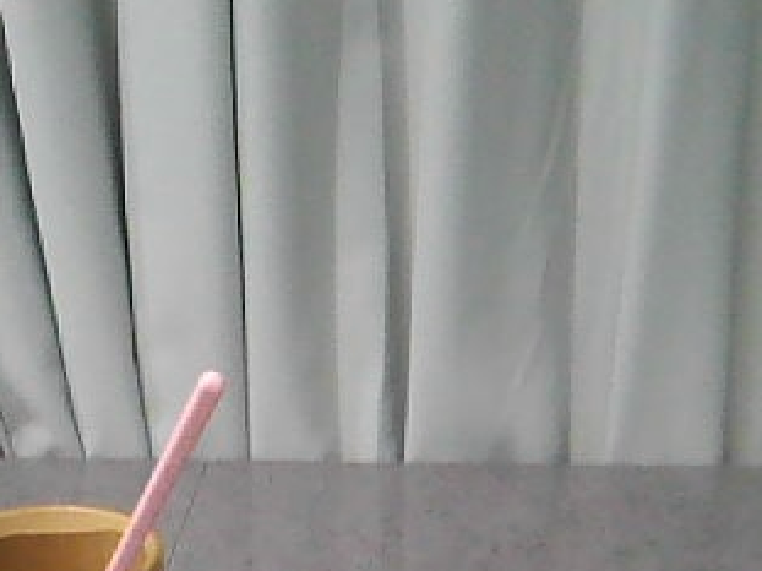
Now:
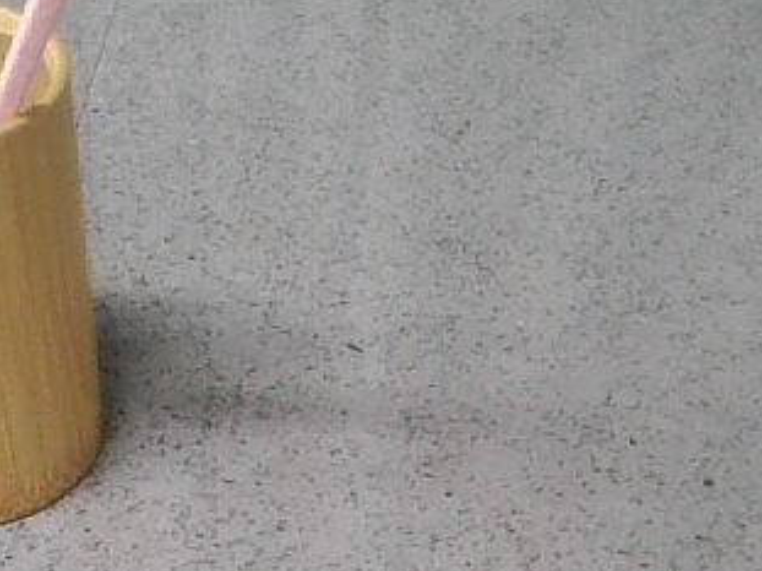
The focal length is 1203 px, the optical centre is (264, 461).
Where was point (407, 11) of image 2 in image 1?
[417, 523]
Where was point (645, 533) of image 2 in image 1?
out of view
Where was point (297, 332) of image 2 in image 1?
out of view
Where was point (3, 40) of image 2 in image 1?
[113, 534]
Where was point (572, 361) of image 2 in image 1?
out of view
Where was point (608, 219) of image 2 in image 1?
out of view
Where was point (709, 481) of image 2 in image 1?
out of view
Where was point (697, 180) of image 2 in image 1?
out of view
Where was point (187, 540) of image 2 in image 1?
out of view
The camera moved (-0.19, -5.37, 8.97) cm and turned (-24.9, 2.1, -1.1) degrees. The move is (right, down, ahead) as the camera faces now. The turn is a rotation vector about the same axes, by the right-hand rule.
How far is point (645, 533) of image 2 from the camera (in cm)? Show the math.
Same point in image 1: out of view, so can't triangulate
Depth by eye: about 37.4 cm
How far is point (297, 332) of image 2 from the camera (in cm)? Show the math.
Same point in image 1: out of view, so can't triangulate
Depth by eye: about 43.8 cm
